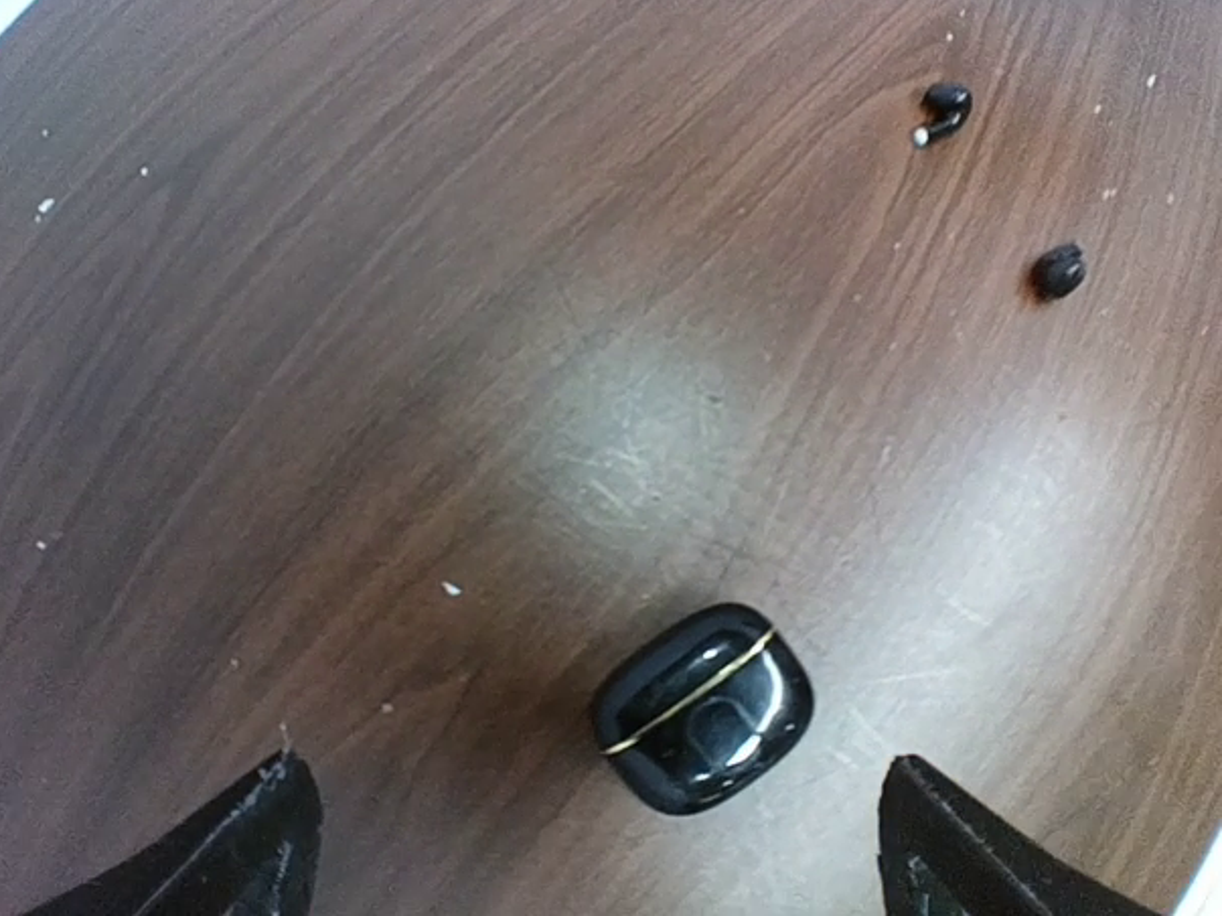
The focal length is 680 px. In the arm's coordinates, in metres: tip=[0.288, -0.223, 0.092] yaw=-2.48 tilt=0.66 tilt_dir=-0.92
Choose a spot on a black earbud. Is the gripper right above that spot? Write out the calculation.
Black earbud: at (949, 100)
Spot straight below the gripper: (596, 732)
Offset right in the image ≈ 0.127 m
Offset up in the image ≈ 0.200 m
Image right, in the arm's axes = (cos(yaw), sin(yaw)) = (cos(-2.48), sin(-2.48)) = (-0.789, -0.614)
Image up, in the arm's axes = (-sin(yaw), cos(yaw)) = (0.614, -0.789)
Move = offset right · image right + offset up · image up = 0.127 · (-0.789, -0.614) + 0.200 · (0.614, -0.789) = (0.023, -0.236) m
Target = tip + move = (0.288, -0.223) + (0.023, -0.236) = (0.311, -0.459) m
Length of the move = √(0.023² + (-0.236)²) = 0.237 m
Lined up (within 0.02 m)? 0.237 ≥ 0.02, so no
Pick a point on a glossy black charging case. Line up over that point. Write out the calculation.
Glossy black charging case: at (692, 718)
Spot straight below the gripper: (596, 732)
Offset right in the image ≈ 0.022 m
Offset up in the image ≈ 0.004 m
Image right, in the arm's axes = (cos(yaw), sin(yaw)) = (cos(-2.48), sin(-2.48)) = (-0.789, -0.614)
Image up, in the arm's axes = (-sin(yaw), cos(yaw)) = (0.614, -0.789)
Move = offset right · image right + offset up · image up = 0.022 · (-0.789, -0.614) + 0.004 · (0.614, -0.789) = (-0.015, -0.017) m
Target = tip + move = (0.288, -0.223) + (-0.015, -0.017) = (0.273, -0.240) m
Length of the move = √((-0.015)² + (-0.017)²) = 0.023 m
Already lined up (within 0.02 m)? 0.023 ≥ 0.02, so no
